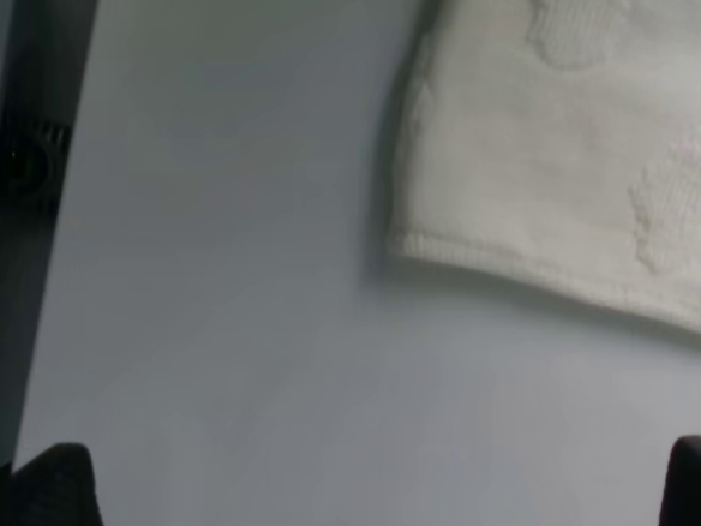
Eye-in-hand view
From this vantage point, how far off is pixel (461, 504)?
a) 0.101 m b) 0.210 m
b

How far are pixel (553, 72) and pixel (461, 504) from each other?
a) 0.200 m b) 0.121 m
b

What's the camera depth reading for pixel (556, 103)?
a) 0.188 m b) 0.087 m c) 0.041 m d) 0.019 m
a

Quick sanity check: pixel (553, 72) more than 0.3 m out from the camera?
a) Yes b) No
b

